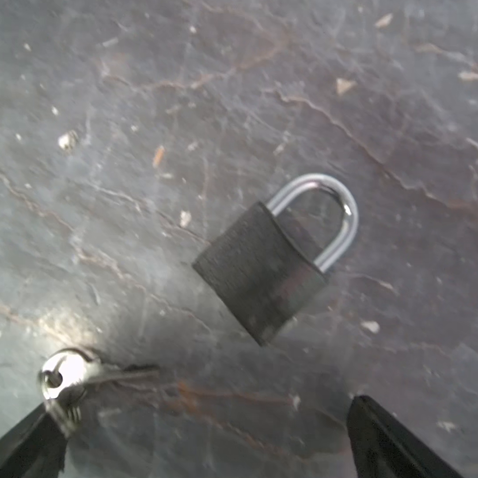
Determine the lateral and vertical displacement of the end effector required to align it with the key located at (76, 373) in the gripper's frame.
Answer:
Left 4.4 cm and up 0.8 cm.
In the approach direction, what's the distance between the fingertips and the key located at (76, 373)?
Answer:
1.1 cm.
